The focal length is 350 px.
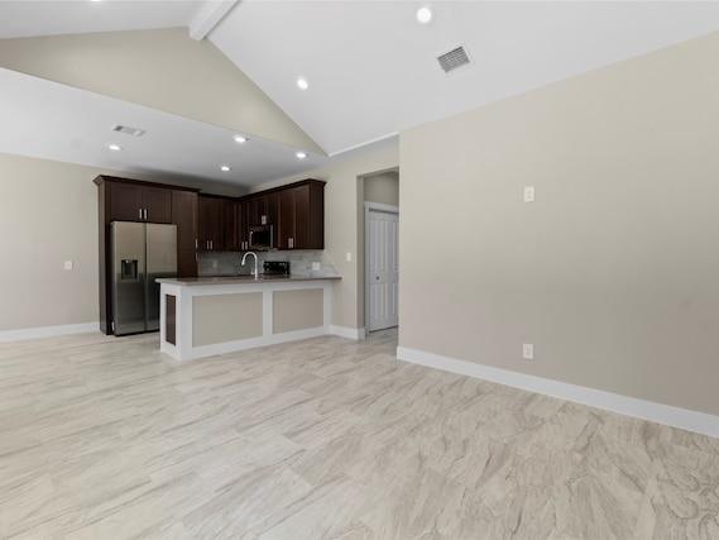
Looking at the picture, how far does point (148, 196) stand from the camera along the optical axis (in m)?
5.34

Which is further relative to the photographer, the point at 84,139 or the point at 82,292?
the point at 82,292

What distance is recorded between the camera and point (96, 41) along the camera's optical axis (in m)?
3.02

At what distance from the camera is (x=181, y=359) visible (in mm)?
3780

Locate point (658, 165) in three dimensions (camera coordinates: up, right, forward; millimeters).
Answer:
(736, 2098, 2553)

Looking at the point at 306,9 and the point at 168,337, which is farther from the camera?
the point at 168,337

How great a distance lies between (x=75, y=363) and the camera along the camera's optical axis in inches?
144

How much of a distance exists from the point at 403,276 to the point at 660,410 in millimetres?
2364

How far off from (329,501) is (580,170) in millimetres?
2943

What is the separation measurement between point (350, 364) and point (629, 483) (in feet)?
8.04

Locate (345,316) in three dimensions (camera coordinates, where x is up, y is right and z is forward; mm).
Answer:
(-702, -220, 5202)

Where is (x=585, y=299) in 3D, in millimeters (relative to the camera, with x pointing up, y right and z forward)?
(-232, 1785, 2850)

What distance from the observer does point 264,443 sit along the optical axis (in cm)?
214

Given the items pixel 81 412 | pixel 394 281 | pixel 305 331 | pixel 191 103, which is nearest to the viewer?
pixel 81 412

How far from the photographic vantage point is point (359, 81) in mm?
3573

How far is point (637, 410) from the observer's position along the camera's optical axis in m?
2.63

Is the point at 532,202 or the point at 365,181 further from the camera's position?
the point at 365,181

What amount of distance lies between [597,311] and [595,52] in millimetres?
1948

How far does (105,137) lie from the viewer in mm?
4077

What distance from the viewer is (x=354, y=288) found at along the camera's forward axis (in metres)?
5.08

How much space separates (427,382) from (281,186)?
394 centimetres

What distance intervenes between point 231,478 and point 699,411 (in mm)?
2995

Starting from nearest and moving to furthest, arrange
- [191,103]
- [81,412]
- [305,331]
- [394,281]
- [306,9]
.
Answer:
[81,412]
[306,9]
[191,103]
[305,331]
[394,281]
